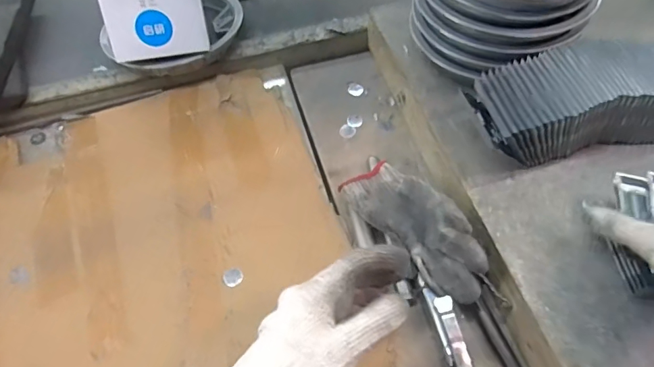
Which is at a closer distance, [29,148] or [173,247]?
[173,247]

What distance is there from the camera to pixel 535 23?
1.617ft

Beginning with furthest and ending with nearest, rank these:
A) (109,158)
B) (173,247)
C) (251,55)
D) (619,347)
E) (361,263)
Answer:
(251,55) > (109,158) > (173,247) > (619,347) > (361,263)

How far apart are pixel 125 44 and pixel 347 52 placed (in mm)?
325

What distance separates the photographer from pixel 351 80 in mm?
702

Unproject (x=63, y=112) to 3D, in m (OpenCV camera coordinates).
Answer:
(-0.386, -0.104, 0.665)

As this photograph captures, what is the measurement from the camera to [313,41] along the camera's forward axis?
27.98 inches

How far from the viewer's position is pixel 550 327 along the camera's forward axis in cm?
42.7

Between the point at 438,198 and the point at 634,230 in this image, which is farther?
the point at 438,198

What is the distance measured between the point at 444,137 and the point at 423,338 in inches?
9.14

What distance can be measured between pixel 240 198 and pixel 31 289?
10.48 inches

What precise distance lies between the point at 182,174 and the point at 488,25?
0.42m

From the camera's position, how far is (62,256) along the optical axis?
0.56 m

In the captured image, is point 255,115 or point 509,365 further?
point 255,115

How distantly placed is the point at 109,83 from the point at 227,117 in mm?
186

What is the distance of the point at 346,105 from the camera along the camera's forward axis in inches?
26.67

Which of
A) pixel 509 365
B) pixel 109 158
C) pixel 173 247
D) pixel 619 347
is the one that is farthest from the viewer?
pixel 109 158

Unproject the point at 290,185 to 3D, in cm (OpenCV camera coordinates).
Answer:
(-4.8, 0.3, 60.5)

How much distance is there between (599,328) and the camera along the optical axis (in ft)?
1.39

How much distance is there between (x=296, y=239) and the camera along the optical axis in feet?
1.85

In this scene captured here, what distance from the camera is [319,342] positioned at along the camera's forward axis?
32.2 cm

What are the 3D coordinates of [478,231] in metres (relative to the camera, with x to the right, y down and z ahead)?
(0.167, 0.053, 0.504)

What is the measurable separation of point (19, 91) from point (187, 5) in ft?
0.89
